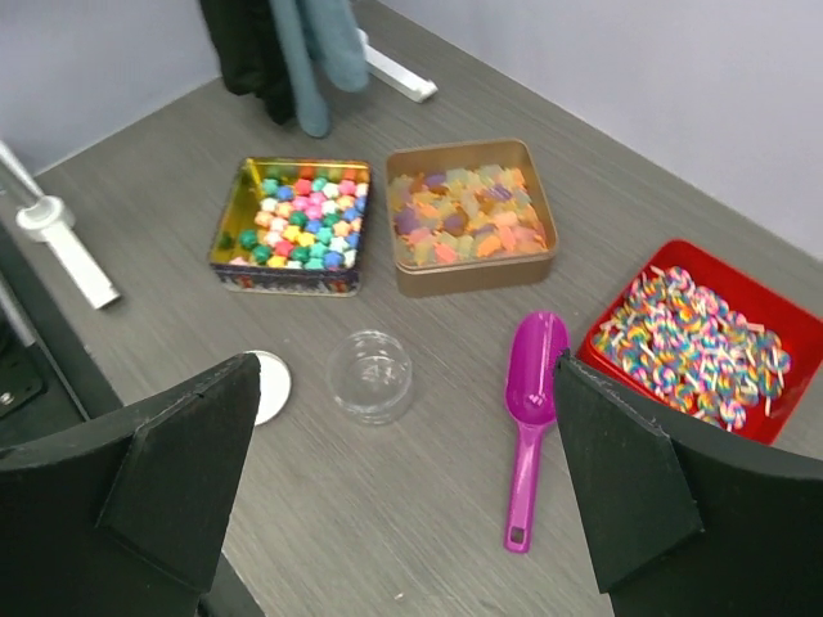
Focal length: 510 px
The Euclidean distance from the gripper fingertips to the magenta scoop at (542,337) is 15.1 inches.
